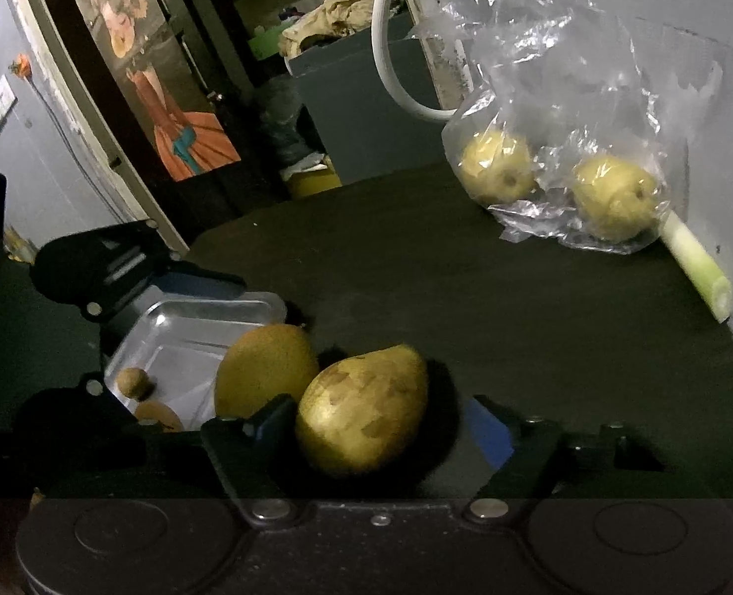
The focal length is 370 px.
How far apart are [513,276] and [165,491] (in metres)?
0.216

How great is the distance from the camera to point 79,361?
4.63 inches

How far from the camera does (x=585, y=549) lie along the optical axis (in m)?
0.037

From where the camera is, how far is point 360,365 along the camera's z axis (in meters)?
0.152

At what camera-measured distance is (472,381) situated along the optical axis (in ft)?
0.595

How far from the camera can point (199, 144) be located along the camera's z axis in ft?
4.871

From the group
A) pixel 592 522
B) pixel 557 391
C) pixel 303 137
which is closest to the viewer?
pixel 592 522

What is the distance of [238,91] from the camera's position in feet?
4.284

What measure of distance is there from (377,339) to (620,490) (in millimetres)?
180

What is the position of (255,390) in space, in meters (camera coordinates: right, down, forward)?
(-0.052, 0.043, 0.165)

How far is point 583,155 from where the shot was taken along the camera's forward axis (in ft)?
0.609

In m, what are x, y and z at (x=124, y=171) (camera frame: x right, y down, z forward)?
(-0.566, -0.299, 0.695)

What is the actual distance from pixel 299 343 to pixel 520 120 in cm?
18.6

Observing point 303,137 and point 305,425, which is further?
point 303,137

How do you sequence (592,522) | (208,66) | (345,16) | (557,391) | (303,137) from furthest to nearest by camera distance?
(303,137)
(208,66)
(345,16)
(557,391)
(592,522)

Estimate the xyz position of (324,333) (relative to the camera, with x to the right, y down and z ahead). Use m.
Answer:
(-0.028, 0.023, 0.245)

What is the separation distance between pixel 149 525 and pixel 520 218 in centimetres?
26.2

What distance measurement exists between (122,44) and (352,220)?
1781 mm

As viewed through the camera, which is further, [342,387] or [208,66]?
[208,66]

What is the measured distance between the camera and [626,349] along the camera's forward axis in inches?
6.20

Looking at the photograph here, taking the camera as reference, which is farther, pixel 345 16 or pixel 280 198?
pixel 280 198

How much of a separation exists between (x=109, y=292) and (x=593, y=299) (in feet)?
0.849

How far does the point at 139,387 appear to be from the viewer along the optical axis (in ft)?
0.855
